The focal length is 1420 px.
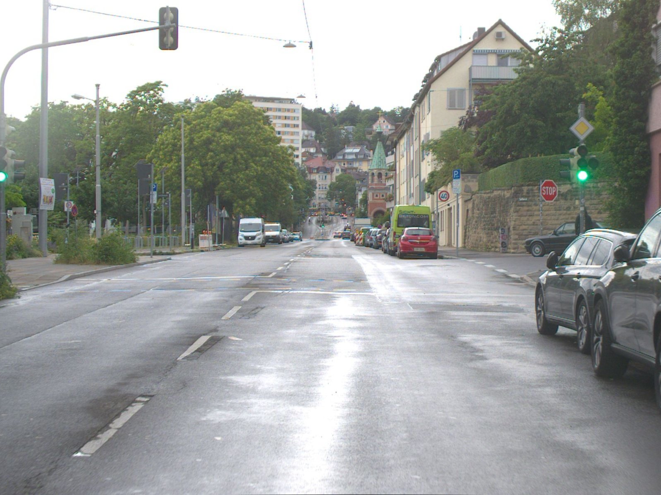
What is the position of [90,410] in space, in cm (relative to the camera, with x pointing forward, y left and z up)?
(1106, 187, -126)

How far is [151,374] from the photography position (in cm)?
1360

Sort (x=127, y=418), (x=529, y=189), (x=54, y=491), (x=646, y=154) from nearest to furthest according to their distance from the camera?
(x=54, y=491) < (x=127, y=418) < (x=646, y=154) < (x=529, y=189)

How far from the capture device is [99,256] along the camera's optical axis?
149ft

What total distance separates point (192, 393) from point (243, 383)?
2.98 ft

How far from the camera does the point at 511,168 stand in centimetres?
7028

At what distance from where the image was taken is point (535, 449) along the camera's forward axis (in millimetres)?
9589

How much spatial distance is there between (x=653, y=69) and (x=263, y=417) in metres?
24.7

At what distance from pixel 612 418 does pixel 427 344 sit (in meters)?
6.24

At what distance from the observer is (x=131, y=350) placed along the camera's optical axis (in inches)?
628

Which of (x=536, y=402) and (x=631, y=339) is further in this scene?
(x=631, y=339)

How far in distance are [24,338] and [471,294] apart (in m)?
12.6

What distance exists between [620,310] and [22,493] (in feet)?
23.9

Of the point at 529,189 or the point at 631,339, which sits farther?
the point at 529,189

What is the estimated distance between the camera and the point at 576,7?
261ft

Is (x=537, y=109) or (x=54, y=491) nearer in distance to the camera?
(x=54, y=491)

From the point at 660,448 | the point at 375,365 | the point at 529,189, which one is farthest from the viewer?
the point at 529,189

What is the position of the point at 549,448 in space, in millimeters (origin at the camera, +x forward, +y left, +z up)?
(9539, -1479, -1350)

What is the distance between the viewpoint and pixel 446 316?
22.5m

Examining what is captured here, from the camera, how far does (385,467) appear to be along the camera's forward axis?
8794 millimetres

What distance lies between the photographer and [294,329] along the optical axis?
18.9 meters

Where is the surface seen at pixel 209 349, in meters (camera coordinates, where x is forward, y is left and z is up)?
(16.21, 1.38, -1.16)

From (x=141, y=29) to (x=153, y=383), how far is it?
815 inches
